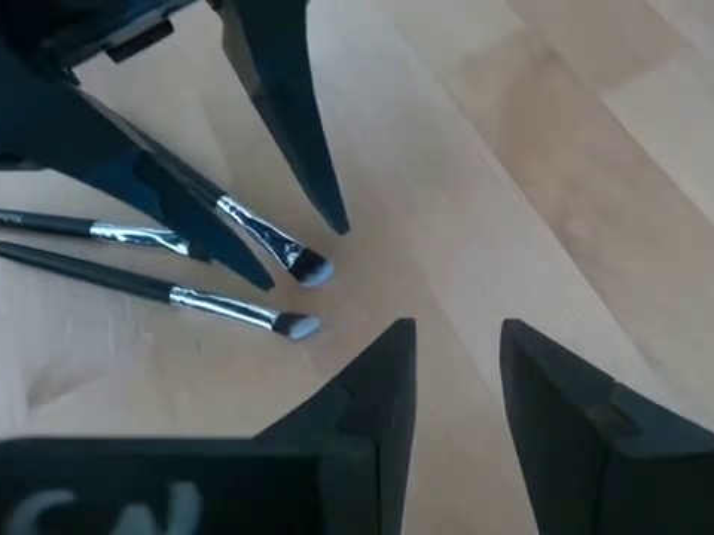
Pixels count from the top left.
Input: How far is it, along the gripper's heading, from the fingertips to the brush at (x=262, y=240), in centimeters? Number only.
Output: 7.9
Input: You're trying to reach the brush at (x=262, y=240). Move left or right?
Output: left
